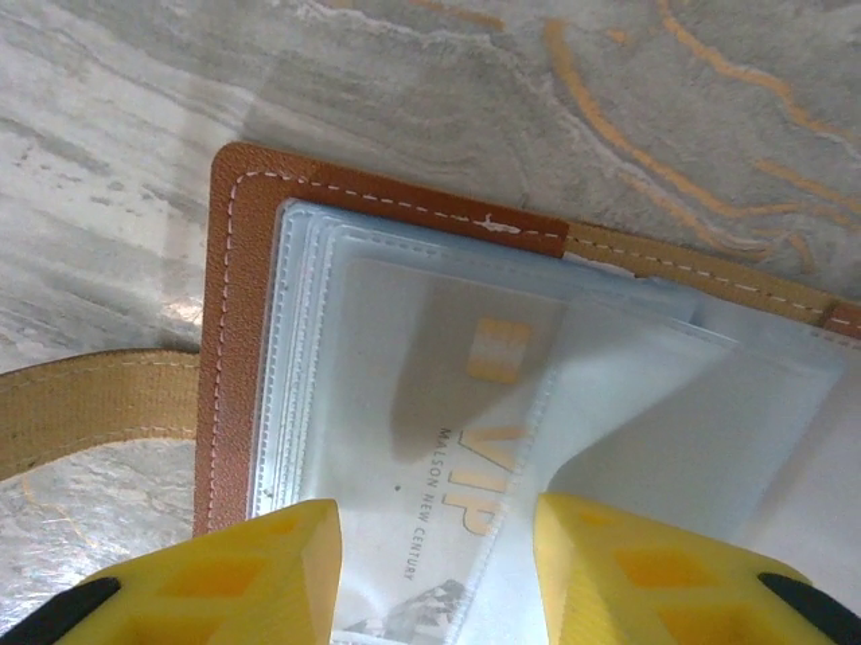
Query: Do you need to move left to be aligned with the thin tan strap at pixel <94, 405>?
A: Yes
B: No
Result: A: Yes
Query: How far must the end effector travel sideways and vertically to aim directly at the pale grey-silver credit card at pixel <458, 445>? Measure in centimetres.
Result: 0 cm right, 1 cm up
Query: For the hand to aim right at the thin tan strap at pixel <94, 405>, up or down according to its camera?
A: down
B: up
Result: B: up
